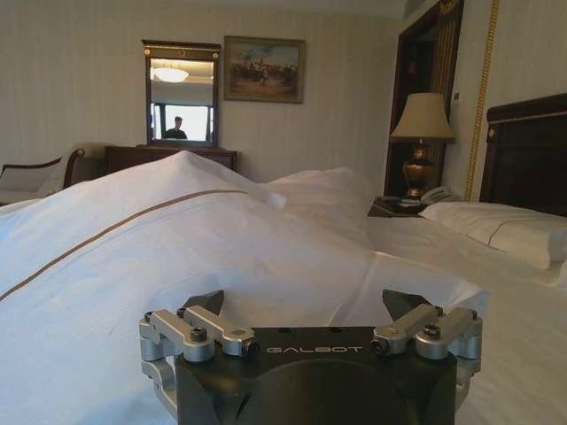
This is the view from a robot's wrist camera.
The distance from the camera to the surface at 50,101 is 3.37 meters.
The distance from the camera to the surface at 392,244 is 1.29 meters.
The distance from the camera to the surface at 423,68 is 3.29 meters.
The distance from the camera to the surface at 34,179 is 3.36 meters.
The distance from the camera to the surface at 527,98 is 1.75 meters.
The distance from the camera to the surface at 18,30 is 3.25 meters.
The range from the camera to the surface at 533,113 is 1.63 meters.
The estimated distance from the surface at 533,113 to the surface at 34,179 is 4.00 meters.
